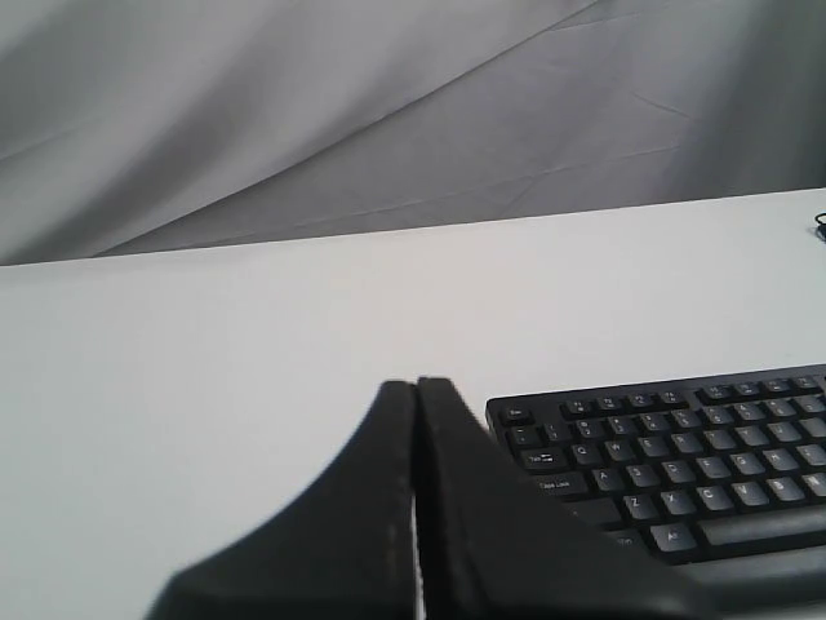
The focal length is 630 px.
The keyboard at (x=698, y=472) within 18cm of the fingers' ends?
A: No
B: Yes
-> A
